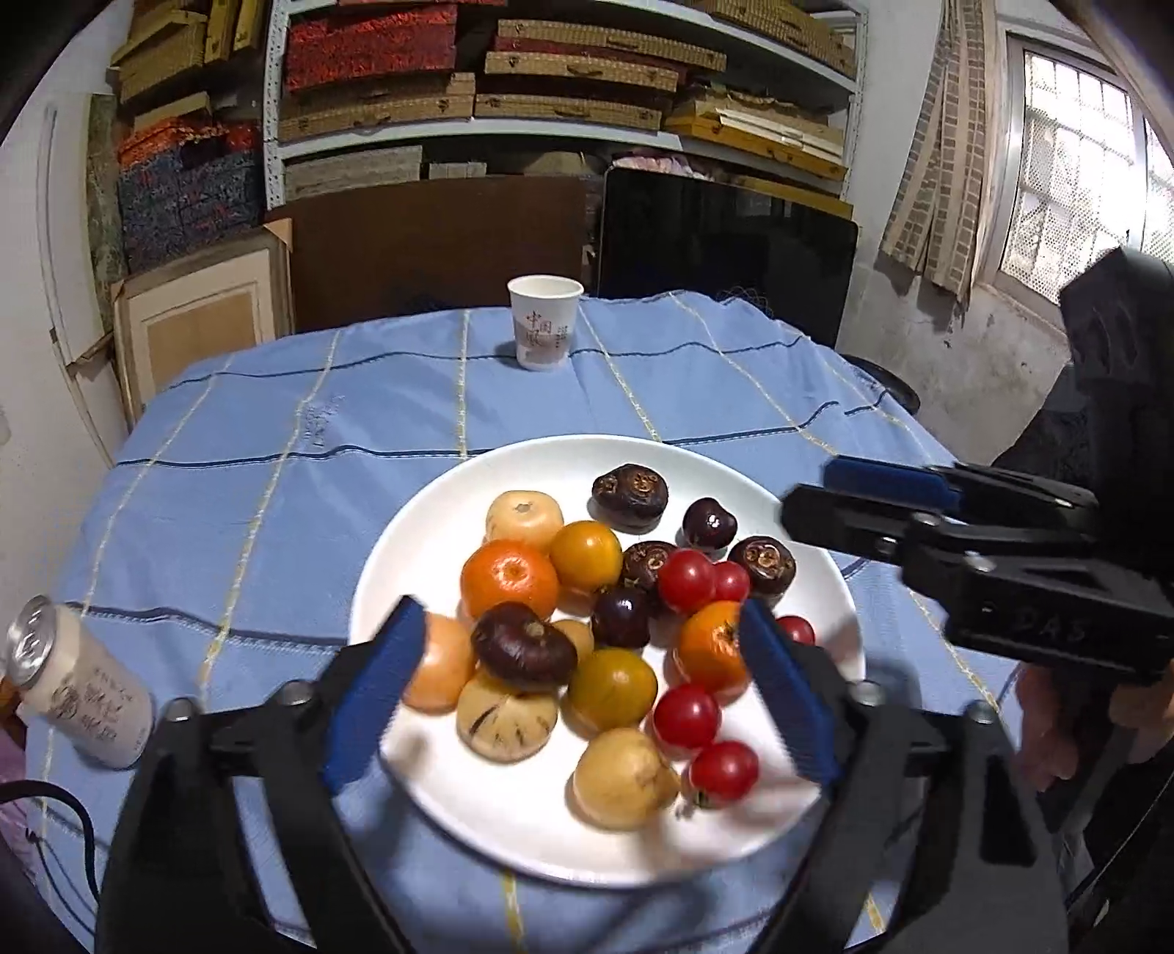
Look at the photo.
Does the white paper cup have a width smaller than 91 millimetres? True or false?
True
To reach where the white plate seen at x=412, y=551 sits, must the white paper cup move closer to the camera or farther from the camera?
Closer
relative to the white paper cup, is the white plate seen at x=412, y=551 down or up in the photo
Down
